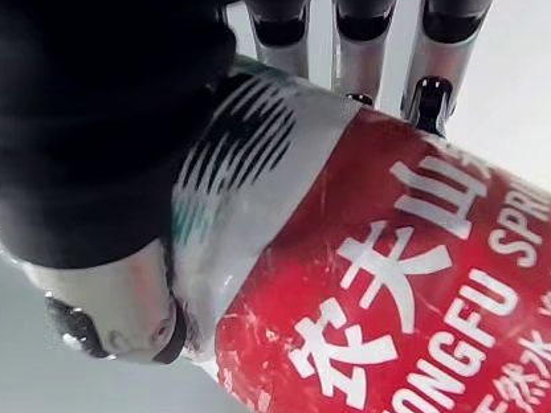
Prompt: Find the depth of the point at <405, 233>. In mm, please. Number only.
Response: 74

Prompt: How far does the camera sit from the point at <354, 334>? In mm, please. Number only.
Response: 70

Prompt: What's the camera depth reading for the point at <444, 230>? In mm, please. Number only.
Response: 74

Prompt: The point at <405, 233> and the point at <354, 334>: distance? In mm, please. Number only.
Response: 21

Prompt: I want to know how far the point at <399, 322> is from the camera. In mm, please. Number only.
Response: 69

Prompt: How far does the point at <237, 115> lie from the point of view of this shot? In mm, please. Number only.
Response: 84

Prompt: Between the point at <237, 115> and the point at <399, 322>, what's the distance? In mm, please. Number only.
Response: 51

